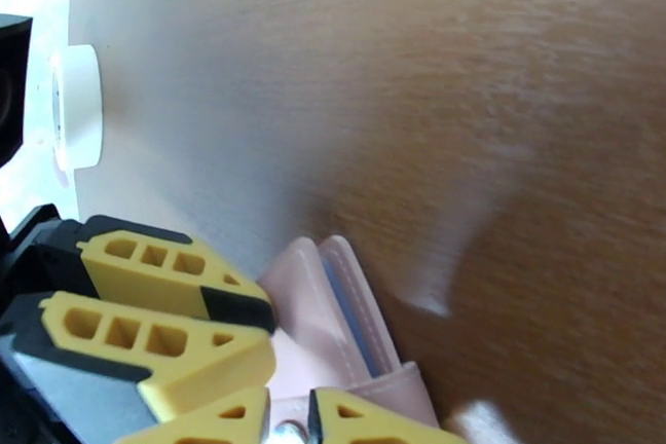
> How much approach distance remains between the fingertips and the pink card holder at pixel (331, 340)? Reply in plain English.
Around 16 mm forward.
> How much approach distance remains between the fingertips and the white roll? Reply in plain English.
Around 262 mm forward.
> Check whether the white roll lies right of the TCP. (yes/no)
no
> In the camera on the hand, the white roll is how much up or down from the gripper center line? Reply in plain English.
You need 11 mm up.
